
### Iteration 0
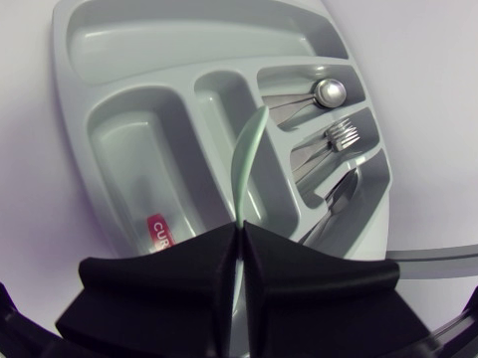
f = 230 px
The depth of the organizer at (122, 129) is 0.131 m.
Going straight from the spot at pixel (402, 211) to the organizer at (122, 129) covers 0.743 m.
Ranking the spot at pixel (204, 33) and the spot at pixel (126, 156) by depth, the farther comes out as the spot at pixel (204, 33).

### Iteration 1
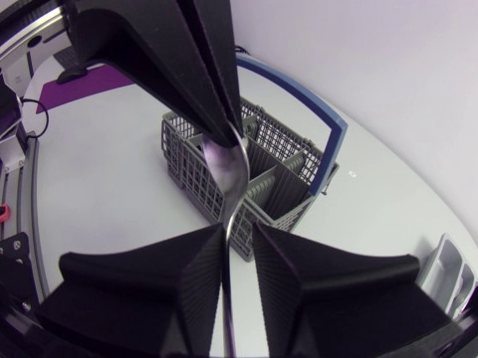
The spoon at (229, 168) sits 0.105 m from the camera.

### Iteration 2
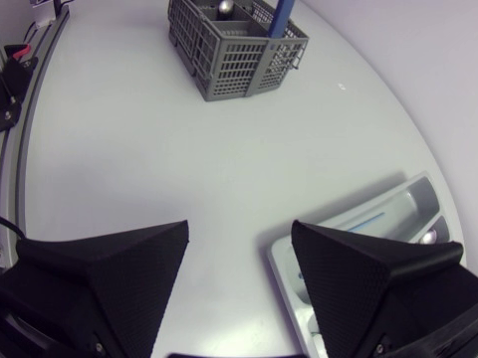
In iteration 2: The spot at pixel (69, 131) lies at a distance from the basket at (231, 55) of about 0.243 m.

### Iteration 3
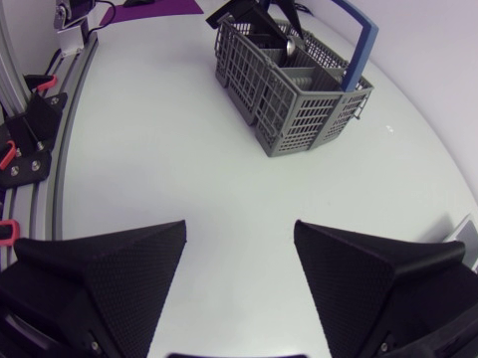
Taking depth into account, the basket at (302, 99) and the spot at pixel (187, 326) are 0.258 m apart.
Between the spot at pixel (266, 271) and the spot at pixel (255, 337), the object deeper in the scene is the spot at pixel (266, 271).
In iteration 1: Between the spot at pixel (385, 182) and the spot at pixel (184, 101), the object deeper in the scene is the spot at pixel (385, 182).

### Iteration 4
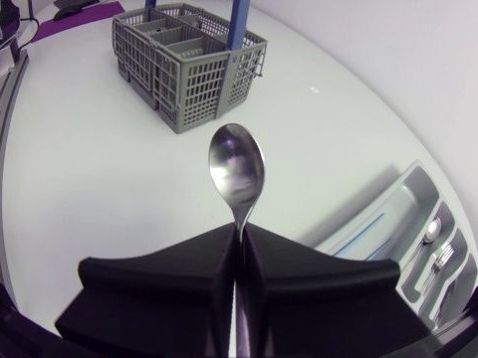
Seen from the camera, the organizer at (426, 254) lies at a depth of 0.270 m.
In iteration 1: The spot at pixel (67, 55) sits 0.721 m from the camera.
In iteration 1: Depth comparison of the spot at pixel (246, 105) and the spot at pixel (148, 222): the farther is the spot at pixel (246, 105).
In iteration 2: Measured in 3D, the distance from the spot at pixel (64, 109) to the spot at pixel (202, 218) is 0.266 m.
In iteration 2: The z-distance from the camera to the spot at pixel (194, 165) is 0.275 m.
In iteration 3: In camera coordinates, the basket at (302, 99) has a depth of 0.219 m.
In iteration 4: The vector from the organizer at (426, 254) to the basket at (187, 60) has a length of 0.455 m.
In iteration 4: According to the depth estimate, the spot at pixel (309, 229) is 0.267 m from the camera.
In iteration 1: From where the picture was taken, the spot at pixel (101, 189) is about 0.335 m away.
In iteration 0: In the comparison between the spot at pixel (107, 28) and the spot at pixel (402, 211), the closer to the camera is the spot at pixel (107, 28).
